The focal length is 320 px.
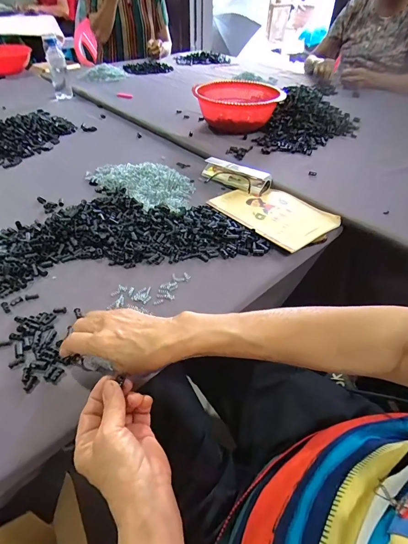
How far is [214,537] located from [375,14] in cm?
181.6

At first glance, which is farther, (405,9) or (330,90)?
(405,9)

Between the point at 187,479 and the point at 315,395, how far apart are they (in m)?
0.19

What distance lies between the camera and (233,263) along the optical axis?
509 millimetres

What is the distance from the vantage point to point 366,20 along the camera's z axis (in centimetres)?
134.7

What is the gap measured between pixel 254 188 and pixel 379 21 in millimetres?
1306

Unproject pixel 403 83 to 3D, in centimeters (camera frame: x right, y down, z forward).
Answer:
(90.8, -86.0, 144.3)

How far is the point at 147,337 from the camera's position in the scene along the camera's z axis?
320 mm

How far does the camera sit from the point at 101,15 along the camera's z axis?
5.248 feet

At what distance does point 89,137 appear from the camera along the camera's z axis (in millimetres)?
929

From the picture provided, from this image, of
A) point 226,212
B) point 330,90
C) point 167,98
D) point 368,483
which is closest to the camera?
point 368,483

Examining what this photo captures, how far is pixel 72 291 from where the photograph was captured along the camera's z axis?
1.501 feet

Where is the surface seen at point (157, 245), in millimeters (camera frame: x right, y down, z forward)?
(-77, -43, 523)

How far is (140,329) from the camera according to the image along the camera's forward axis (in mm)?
327

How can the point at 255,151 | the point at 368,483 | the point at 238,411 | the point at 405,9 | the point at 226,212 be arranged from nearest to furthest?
the point at 368,483, the point at 238,411, the point at 226,212, the point at 255,151, the point at 405,9

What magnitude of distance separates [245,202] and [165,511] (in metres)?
0.51

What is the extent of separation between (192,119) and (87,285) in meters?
0.71

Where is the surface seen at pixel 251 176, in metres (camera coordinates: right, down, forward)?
(0.098, -0.198, 0.655)

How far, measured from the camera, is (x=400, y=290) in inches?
30.28

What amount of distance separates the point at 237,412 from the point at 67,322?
272mm

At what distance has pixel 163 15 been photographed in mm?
1740

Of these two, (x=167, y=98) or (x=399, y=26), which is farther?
(x=399, y=26)

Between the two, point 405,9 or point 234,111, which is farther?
point 405,9
